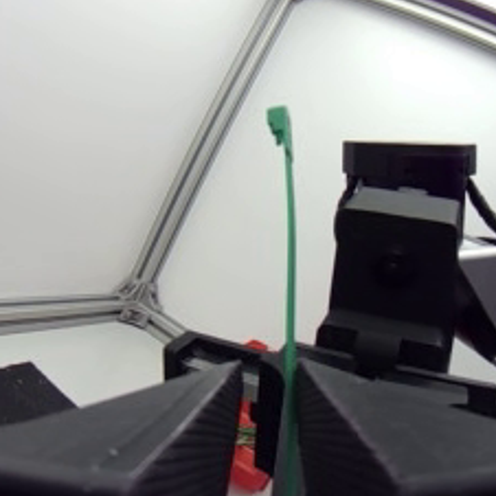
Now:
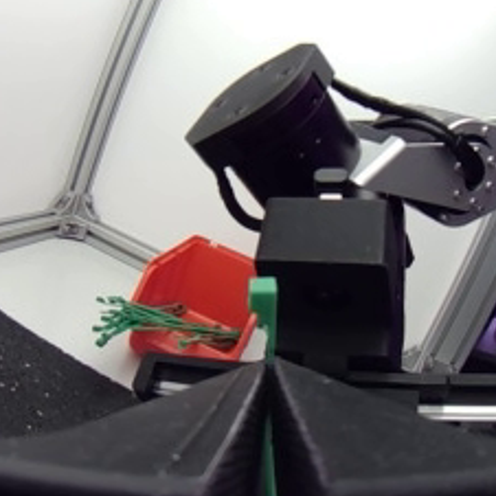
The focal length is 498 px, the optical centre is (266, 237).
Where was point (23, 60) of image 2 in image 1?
[104, 148]
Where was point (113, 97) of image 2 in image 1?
[188, 193]
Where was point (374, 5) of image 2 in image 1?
[447, 126]
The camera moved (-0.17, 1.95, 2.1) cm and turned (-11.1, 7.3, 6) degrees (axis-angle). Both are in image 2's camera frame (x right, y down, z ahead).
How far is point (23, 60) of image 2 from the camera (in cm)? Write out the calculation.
In image 1: (104, 148)
Lens distortion: too large to triangulate
Depth by eye ~ 63.8 cm
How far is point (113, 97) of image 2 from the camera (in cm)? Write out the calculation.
In image 1: (188, 193)
Lens distortion: too large to triangulate
Depth by eye ~ 85.3 cm
